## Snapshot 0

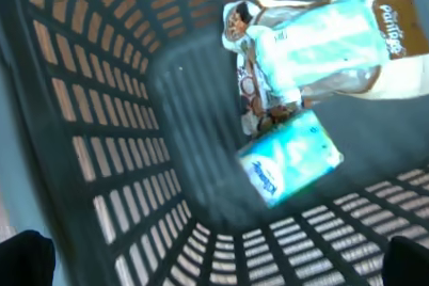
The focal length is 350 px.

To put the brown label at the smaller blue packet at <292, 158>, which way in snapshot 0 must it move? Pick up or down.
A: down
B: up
A

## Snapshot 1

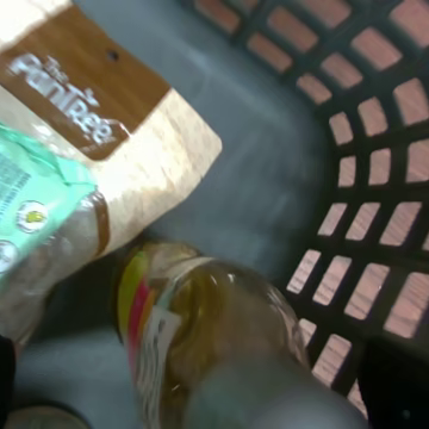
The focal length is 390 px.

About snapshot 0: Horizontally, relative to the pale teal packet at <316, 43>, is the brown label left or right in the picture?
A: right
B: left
A

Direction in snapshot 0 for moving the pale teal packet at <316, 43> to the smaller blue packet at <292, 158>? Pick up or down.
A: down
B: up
A

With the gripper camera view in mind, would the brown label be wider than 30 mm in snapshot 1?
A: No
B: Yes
B

